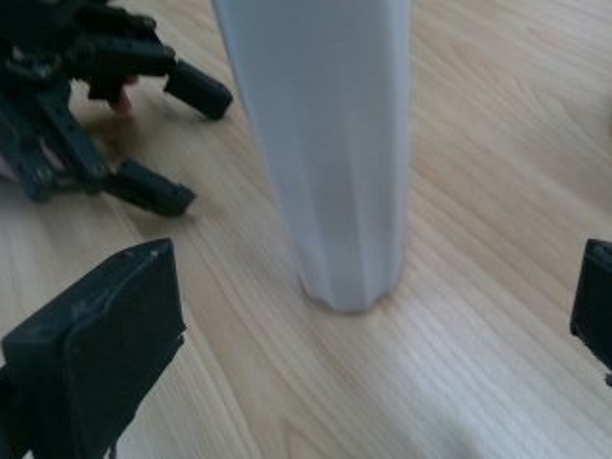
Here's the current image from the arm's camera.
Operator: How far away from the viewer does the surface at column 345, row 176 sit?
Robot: 12.7 centimetres
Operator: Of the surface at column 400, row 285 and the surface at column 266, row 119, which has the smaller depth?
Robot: the surface at column 266, row 119
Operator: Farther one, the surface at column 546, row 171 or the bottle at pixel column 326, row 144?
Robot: the surface at column 546, row 171
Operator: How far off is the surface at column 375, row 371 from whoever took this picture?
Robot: 17.2 centimetres
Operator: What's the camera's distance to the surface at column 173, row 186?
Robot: 22.6 centimetres
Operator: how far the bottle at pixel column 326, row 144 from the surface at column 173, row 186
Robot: 13.2 centimetres
